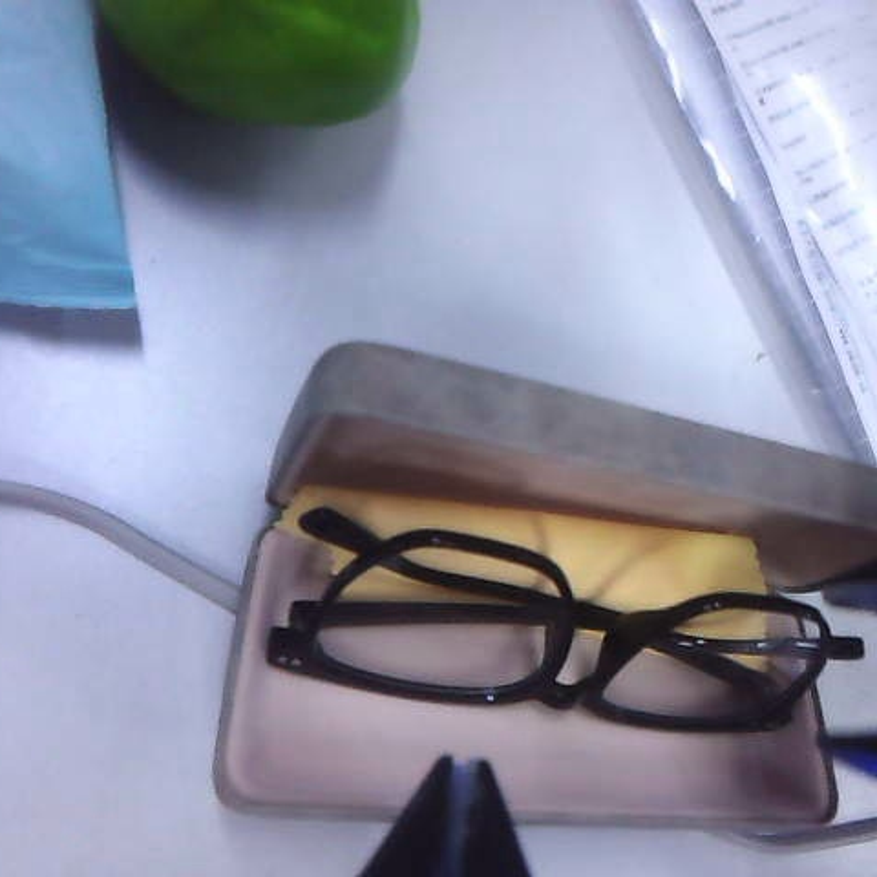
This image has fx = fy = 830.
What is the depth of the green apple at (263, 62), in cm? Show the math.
Physical span ≈ 5.7 cm
Edge pixels: (141, 62), (410, 62)
Apparent span = 410 − 141 = 269 px
Distance from the camera = focal length × physical span / apparent span = 830 × 5.7 / 269 = 17.6 cm
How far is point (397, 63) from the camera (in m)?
0.190
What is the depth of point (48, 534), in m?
0.188
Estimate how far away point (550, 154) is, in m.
0.257
